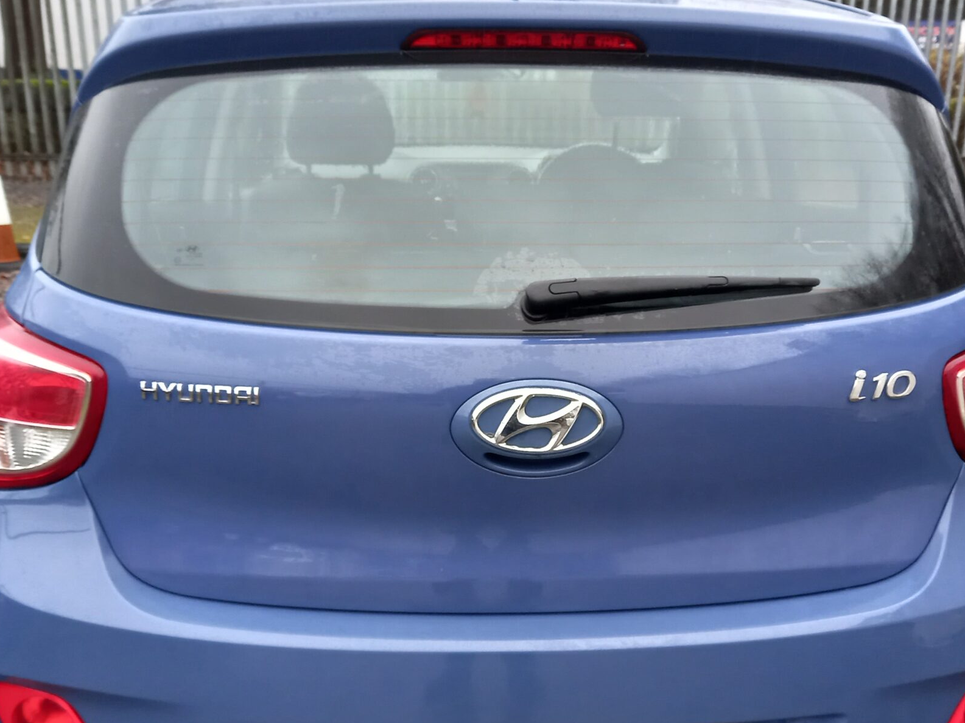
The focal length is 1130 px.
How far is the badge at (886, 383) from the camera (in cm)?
137.7
